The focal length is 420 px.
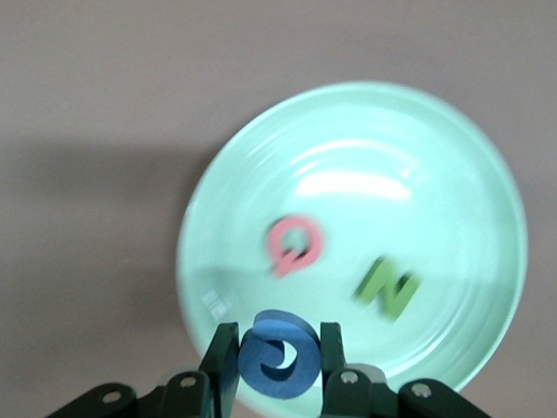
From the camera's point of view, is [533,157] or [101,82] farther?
[533,157]

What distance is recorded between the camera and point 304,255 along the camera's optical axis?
242 millimetres

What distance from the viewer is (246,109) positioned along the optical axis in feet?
0.784

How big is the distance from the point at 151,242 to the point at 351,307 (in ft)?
0.402

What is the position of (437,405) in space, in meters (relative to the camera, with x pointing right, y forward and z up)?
(0.039, 0.102, -0.049)

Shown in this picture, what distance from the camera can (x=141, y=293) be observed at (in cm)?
24.6

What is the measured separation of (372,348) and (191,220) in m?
0.131

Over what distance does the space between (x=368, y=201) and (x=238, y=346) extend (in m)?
0.122

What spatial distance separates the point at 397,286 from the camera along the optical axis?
0.248 m

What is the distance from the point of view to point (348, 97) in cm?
22.5

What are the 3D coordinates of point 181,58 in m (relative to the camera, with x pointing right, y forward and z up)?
(-0.054, 0.234, 0.085)

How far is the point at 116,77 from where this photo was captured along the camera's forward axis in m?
0.233

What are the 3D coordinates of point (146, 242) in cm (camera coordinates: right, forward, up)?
(-7.5, 24.3, -1.9)

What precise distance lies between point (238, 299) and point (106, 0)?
0.591 ft

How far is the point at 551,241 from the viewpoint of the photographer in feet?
0.852

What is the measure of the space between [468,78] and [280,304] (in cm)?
17.8

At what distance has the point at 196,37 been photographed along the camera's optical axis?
23.3 centimetres

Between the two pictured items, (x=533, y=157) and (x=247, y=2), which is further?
(x=533, y=157)

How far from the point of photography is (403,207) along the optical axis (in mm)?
244

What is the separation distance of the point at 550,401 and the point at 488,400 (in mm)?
45
